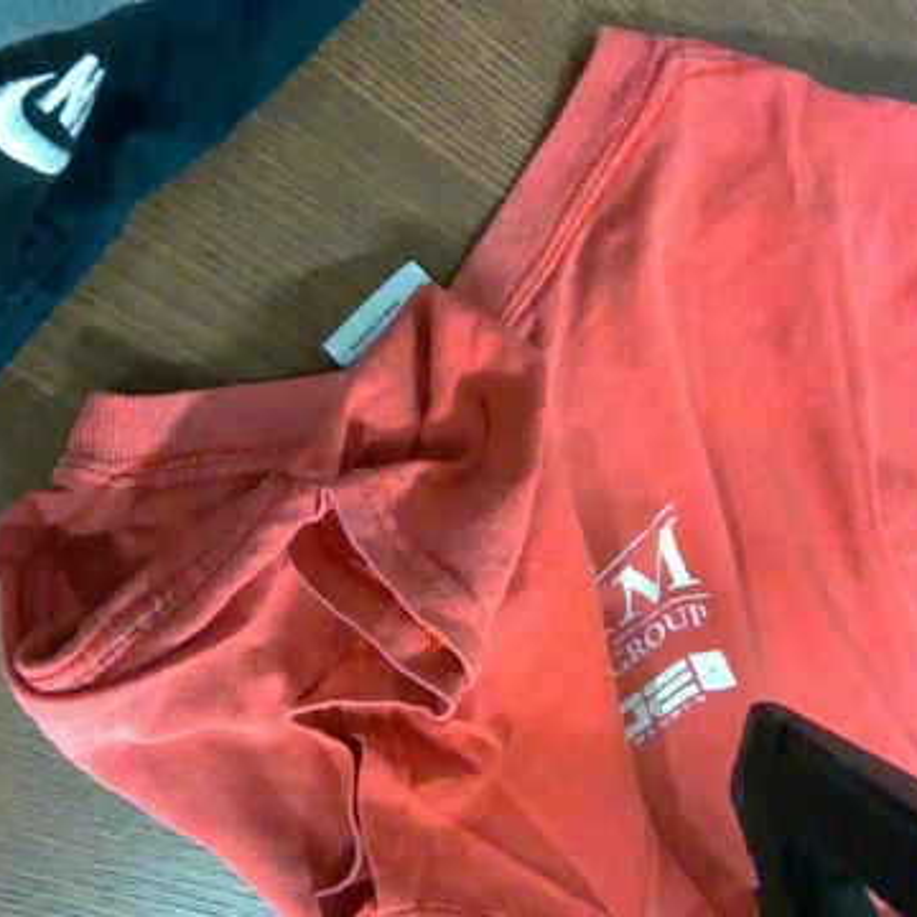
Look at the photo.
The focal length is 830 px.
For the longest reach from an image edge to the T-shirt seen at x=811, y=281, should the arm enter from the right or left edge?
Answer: Left
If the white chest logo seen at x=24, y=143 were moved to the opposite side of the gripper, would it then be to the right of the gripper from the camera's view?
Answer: Yes
